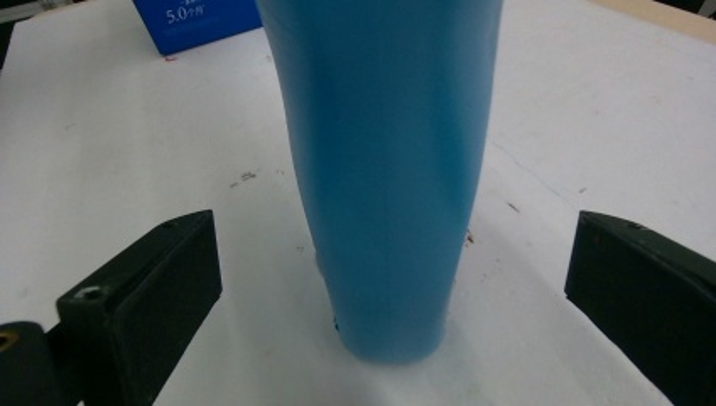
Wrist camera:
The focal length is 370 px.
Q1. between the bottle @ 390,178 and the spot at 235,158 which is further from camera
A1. spot at 235,158

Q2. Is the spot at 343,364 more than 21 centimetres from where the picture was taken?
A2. No

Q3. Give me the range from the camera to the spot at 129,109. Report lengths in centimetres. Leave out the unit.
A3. 28.4

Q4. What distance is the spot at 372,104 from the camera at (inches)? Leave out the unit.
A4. 2.7

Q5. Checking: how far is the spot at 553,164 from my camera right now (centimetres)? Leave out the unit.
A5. 20.5

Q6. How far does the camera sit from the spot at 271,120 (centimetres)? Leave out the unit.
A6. 25.6

